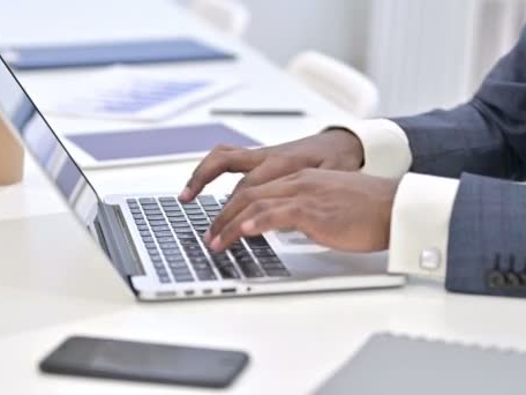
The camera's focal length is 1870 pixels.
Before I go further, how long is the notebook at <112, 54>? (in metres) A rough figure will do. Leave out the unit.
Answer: 0.3
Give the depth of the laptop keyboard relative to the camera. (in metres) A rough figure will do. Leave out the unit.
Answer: 1.4
